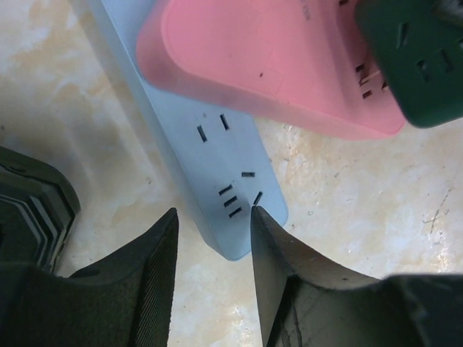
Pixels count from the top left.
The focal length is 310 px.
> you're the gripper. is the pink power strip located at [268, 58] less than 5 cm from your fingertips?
nope
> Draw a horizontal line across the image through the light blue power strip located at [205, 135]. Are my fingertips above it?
nope
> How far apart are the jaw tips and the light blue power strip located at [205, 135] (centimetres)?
3.8 cm
